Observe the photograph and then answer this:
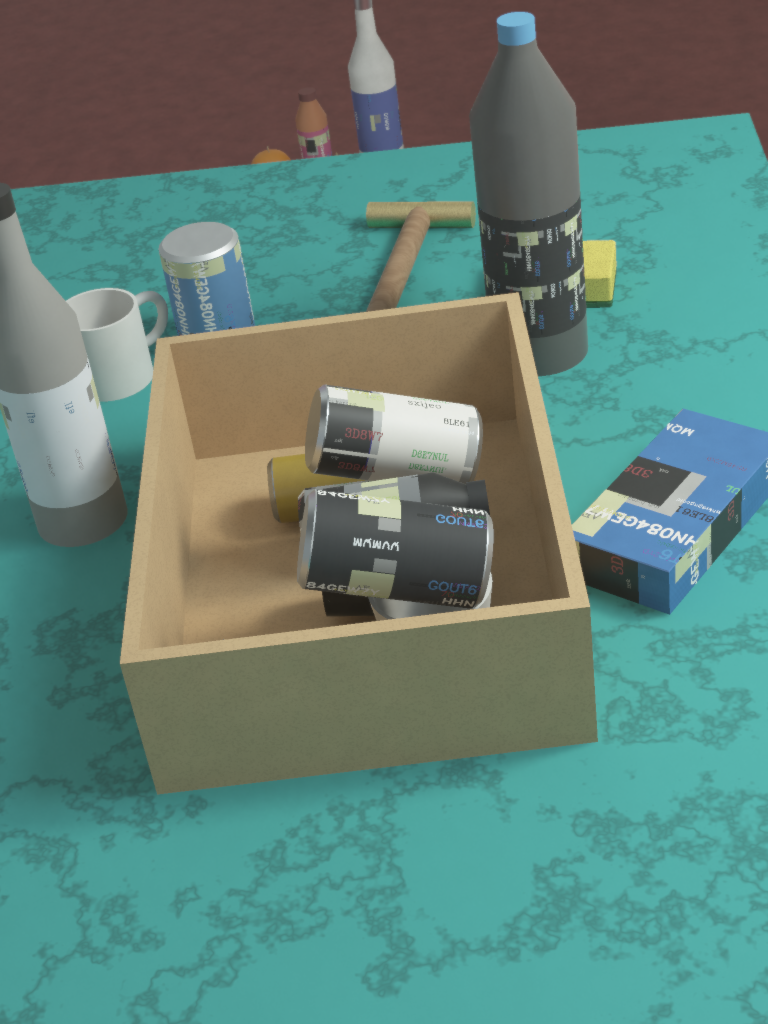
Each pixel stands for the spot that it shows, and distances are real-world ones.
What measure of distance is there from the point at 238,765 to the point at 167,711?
6.7 centimetres

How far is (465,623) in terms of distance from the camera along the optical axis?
106.4 centimetres

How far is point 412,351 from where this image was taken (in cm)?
139.6

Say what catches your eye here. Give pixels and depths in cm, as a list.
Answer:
- hammer [410, 239]: 167.7 cm

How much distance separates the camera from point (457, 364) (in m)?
1.406

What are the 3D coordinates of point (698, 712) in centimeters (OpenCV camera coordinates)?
(21.3, 13.6, 114.3)

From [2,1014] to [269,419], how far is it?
580mm

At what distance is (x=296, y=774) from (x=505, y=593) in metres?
0.227

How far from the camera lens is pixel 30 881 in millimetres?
1093

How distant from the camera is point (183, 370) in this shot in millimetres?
1396

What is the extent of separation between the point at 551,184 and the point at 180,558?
0.434 metres

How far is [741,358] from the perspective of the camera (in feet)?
4.860

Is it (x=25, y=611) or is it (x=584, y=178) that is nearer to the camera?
(x=25, y=611)

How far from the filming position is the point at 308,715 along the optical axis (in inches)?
43.50

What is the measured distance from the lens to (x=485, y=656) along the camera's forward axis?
1081 millimetres

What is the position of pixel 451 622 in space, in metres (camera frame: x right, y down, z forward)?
(0.043, 0.070, 1.064)

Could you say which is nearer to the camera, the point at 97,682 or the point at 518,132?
the point at 97,682
